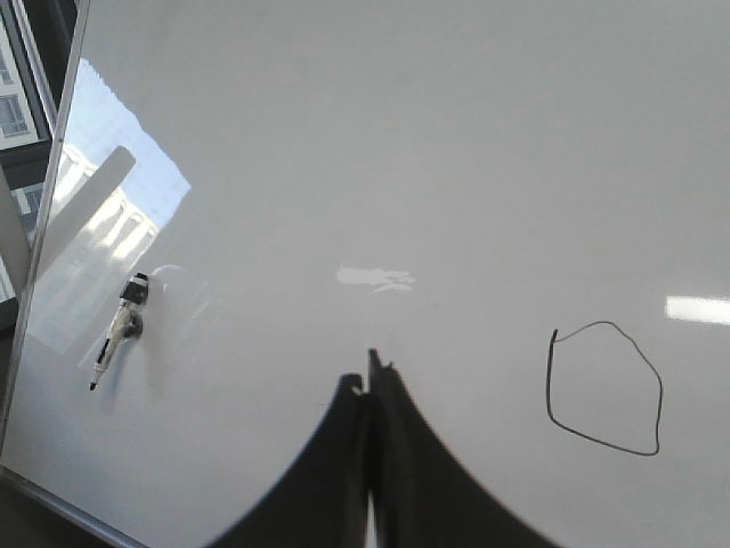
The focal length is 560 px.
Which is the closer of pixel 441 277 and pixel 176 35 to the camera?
pixel 441 277

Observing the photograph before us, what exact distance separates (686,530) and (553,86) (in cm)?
31.4

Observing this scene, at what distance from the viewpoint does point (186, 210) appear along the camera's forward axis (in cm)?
62.8

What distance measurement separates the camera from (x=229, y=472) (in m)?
0.55

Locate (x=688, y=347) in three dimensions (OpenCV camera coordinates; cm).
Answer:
(21.0, 5.6, 36.4)

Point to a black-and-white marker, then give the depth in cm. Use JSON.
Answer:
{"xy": [119, 330], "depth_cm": 64.0}

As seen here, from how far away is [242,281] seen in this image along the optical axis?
0.57m

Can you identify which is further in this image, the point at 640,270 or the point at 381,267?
the point at 381,267

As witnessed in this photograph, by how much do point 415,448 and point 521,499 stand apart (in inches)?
14.36

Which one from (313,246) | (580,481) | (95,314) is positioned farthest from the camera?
(95,314)

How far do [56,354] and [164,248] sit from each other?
22.9 cm

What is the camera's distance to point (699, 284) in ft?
1.20

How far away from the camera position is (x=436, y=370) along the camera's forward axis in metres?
0.45

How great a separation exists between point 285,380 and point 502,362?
20.9cm

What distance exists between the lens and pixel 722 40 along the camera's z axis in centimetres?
37.5

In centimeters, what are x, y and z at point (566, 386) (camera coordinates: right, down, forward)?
(14.5, 8.9, 39.9)

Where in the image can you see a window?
[13, 103]

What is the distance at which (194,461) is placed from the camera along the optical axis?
577mm

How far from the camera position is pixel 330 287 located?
516mm
